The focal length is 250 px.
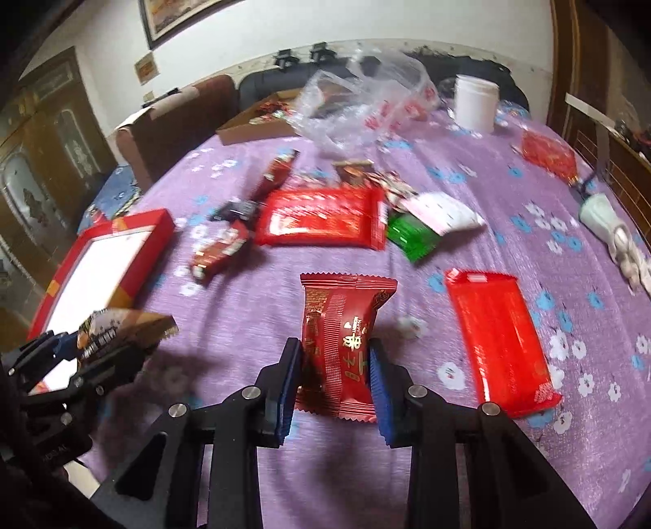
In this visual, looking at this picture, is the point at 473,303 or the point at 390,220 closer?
the point at 473,303

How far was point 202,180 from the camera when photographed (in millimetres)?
337

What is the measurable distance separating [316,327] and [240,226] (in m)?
0.146

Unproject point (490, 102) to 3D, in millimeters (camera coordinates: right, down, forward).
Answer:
(277, -312, 289)

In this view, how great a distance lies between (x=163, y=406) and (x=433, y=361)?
0.189m

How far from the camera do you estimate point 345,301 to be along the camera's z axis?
0.115 meters

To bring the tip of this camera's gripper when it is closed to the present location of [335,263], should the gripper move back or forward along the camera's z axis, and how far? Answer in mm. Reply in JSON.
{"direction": "forward", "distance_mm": 68}

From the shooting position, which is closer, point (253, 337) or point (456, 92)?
point (253, 337)

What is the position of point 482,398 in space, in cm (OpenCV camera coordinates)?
(8.4, 6.6, 11.1)

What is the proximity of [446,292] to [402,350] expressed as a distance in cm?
5.5

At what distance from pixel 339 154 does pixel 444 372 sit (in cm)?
28.1

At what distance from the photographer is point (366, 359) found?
0.104 metres

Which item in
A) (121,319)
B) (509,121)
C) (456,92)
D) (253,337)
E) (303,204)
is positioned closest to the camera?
(121,319)

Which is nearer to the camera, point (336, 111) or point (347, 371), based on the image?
point (347, 371)

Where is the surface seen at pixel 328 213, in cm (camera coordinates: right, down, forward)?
(-0.3, -5.7, 20.7)

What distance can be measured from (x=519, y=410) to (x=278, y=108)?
697 millimetres

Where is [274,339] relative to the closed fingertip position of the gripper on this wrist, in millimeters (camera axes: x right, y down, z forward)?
(-40, 3, 32)

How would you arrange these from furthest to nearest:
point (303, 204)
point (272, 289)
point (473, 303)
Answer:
point (303, 204) → point (272, 289) → point (473, 303)

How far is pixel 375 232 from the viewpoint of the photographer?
0.202 meters

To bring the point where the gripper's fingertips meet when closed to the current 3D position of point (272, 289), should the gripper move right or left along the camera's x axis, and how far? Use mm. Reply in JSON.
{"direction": "left", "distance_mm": 47}

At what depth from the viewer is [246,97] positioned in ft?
4.053

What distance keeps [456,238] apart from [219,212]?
0.748 feet

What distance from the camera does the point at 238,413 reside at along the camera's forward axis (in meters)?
0.065

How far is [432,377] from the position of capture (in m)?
0.133

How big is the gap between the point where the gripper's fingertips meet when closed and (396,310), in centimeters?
5.7

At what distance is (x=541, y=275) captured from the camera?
0.158 metres

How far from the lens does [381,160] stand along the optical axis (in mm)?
285
